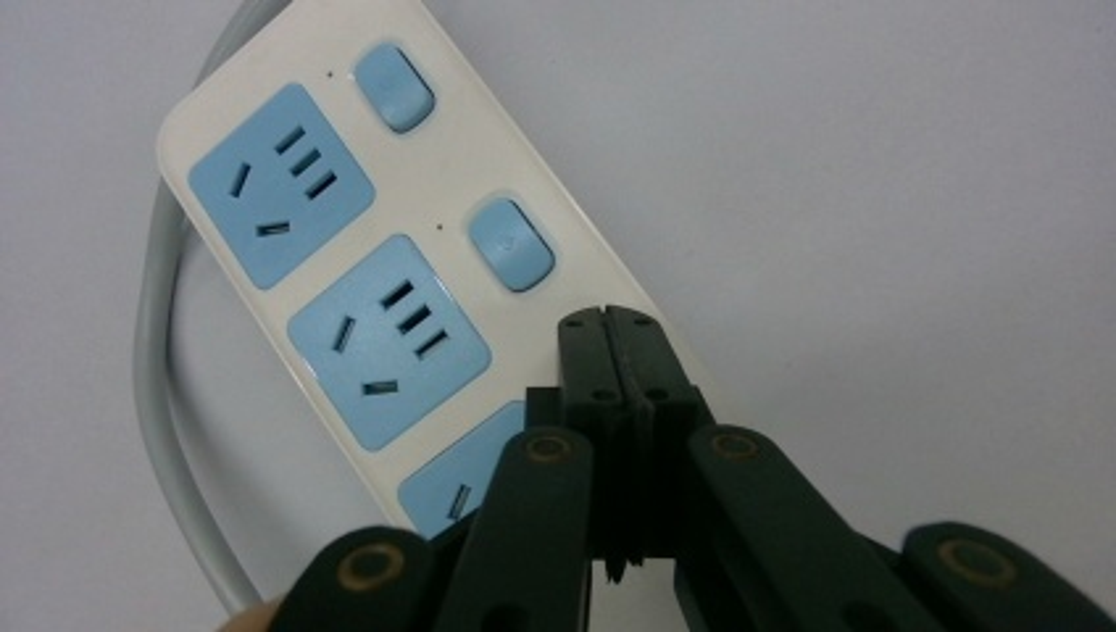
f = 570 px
(1) I'd like to know the width of the blue switch seen at 401,98. A rough figure will do. Answer in a sentence.
Solution: From the image, the width of the blue switch seen at 401,98 is estimated at 0.01 meters.
(2) Give the 3D distance separating the power strip seen at 409,246 and the blue switch seen at 401,98. A rough figure will do. Answer in a sentence.
Solution: The straight-line distance between the power strip seen at 409,246 and the blue switch seen at 401,98 is 0.03 meters.
